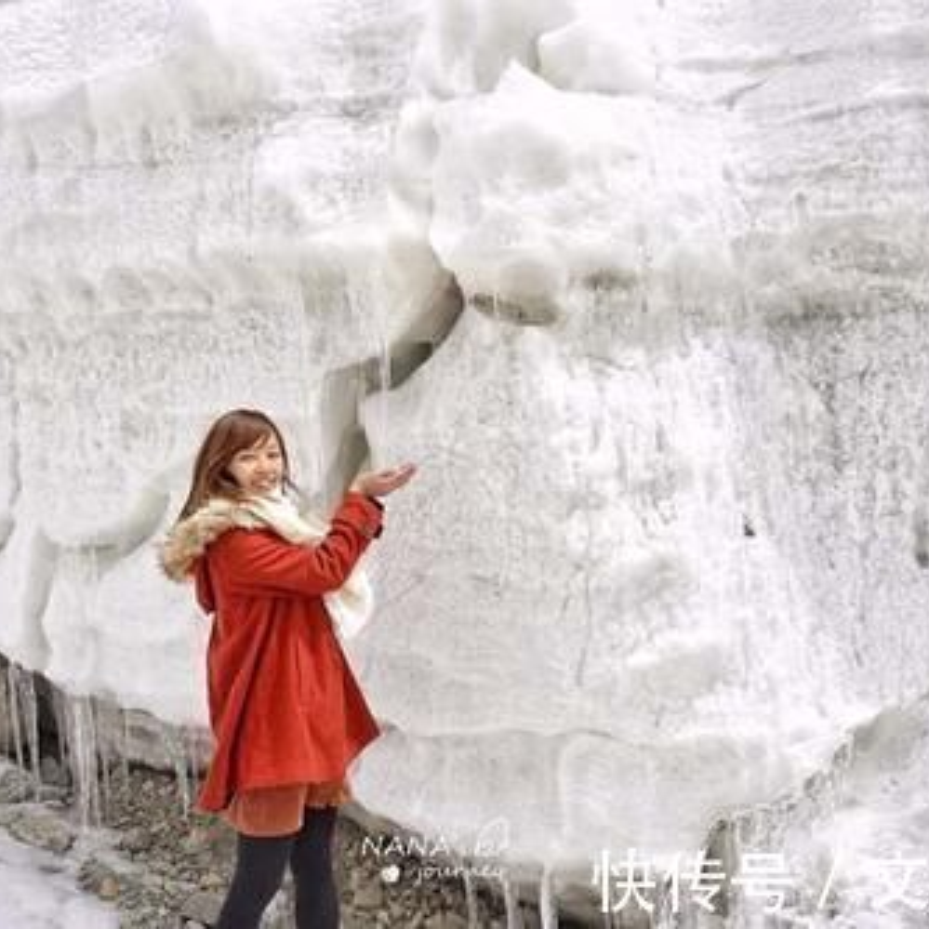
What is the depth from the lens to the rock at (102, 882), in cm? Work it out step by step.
Opposite edges: (80, 867), (125, 892)
Actual span parallel to the image plane ≈ 11.7 cm
Span in pixels = √((125 − 80)² + (892 − 867)²) = 51 px
Focal length ≈ 1260 px
Depth = focal length × actual span / span in pixels = 1260 × 11.7 / 51 = 289.1 cm
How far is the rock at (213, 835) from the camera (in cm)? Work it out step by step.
Opposite edges: (187, 835), (235, 835)
Actual span parallel to the image plane ≈ 11.3 cm
Span in pixels = 235 − 187 = 48 px
Depth = focal length × actual span / span in pixels = 1260 × 11.3 / 48 = 296.6 cm
